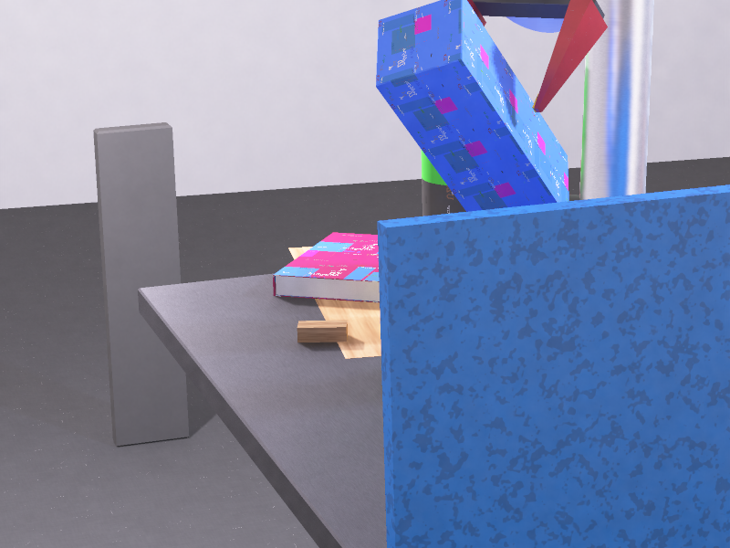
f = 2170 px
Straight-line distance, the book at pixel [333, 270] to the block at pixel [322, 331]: 0.2 meters.
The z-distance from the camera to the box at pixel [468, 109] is 1.7 meters.
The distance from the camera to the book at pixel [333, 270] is 2.3 meters.
